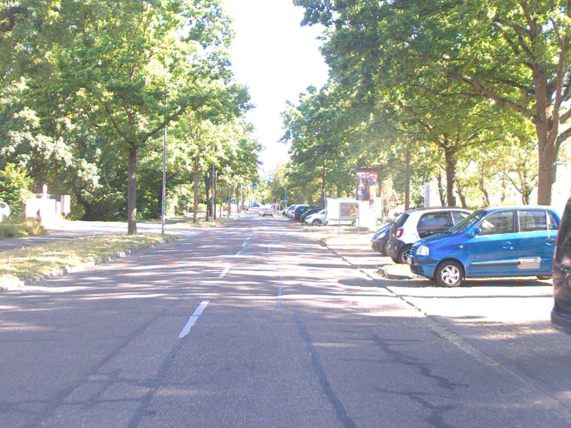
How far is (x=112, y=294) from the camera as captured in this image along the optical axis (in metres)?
12.7

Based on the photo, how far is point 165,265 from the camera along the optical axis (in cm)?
1960

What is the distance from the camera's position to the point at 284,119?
6432 cm

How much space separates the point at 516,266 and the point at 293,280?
178 inches

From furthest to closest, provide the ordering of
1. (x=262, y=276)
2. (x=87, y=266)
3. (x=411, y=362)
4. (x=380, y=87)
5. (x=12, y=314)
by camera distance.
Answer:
(x=380, y=87) > (x=87, y=266) > (x=262, y=276) > (x=12, y=314) > (x=411, y=362)

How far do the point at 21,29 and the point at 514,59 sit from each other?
1556 cm

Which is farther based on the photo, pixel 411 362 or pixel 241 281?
pixel 241 281

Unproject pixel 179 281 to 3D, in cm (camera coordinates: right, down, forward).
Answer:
(-220, 133, 1461)

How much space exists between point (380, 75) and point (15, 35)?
14.9 metres

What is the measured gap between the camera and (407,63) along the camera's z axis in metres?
27.9

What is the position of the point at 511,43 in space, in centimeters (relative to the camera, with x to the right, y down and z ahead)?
(816, -587, 2544)

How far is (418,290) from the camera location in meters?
13.4

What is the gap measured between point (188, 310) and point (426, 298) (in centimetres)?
431

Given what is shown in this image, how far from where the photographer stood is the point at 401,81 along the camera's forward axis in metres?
26.1

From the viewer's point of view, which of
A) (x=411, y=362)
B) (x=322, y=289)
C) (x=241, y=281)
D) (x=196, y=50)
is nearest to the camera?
(x=411, y=362)

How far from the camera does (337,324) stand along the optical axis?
9359 mm

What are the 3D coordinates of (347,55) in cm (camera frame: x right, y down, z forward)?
(215, -530, 2461)

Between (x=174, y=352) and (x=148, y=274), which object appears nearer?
(x=174, y=352)

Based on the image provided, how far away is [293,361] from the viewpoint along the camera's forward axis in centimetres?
711

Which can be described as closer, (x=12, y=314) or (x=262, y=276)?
(x=12, y=314)

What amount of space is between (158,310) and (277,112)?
2103 inches

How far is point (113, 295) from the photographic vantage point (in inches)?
496

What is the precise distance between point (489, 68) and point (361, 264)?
34.9ft
